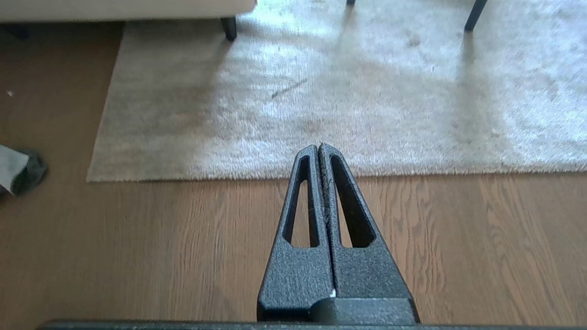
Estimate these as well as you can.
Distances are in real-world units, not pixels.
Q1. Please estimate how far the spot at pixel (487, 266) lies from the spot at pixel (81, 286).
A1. Just about 90.4 centimeters.

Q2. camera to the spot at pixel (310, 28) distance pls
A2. That's 90.4 centimeters.

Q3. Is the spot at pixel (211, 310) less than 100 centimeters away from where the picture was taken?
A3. Yes.

